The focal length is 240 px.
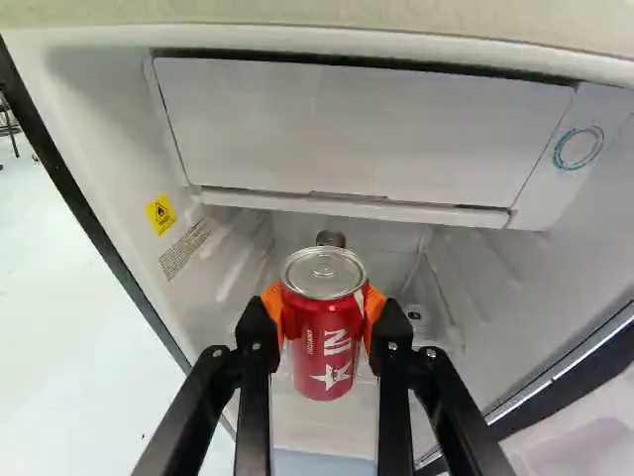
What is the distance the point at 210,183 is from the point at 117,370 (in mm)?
777

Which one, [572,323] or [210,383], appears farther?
[572,323]

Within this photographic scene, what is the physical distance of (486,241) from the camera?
342 mm

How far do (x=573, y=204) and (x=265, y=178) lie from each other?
0.959 feet

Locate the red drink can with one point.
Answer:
(323, 347)

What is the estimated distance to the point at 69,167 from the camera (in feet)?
0.528

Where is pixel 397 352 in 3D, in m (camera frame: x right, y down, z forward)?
(0.038, 0.055, 0.126)

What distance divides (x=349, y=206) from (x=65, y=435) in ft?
2.856

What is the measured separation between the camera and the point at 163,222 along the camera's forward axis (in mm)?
235

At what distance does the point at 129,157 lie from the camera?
0.612 feet

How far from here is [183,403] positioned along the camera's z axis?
0.096 m

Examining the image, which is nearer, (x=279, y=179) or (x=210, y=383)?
(x=210, y=383)

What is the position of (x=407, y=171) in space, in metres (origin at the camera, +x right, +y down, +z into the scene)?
(0.073, -0.071, 0.213)

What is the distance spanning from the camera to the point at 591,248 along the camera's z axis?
201 mm

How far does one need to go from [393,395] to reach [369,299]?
0.240ft

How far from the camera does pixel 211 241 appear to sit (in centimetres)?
32.0

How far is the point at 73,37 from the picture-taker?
0.388ft

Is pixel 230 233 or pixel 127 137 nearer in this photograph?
pixel 127 137
